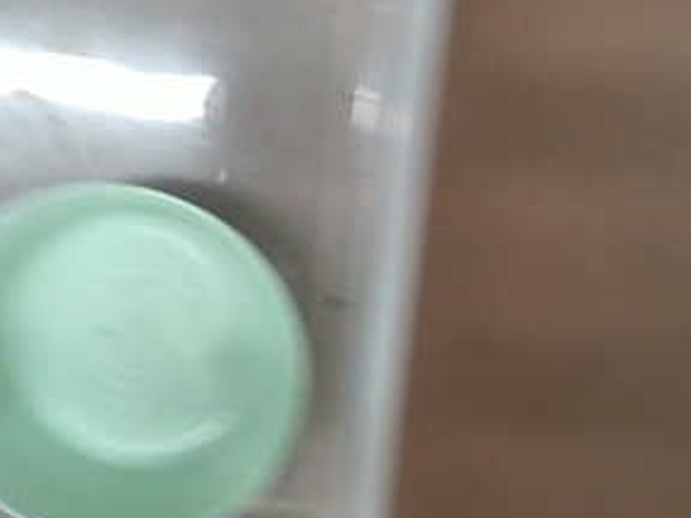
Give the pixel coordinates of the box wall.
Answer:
(385, 464)

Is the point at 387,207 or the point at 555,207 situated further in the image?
the point at 555,207

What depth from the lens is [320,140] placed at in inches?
12.93

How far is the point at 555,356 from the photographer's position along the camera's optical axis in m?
0.345

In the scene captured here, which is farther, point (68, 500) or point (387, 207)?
point (68, 500)

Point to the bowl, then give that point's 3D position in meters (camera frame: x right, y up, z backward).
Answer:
(118,368), at (-0.083, -0.040, -0.339)

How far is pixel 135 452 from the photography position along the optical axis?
0.342m

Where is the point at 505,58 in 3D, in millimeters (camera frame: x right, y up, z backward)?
(55, 68, -326)

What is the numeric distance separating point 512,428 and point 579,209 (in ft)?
0.279

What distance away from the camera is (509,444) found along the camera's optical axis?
35.0 centimetres

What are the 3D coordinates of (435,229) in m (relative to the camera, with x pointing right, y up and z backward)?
(0.032, 0.010, -0.336)

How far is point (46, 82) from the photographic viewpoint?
0.321 metres

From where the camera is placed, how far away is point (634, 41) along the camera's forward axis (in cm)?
32.7

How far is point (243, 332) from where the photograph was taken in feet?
1.103

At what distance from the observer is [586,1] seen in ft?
1.064

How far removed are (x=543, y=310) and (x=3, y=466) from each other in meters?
0.198

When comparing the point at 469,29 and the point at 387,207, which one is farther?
the point at 469,29

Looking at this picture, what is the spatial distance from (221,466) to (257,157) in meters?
0.110

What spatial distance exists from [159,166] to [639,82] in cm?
17.0
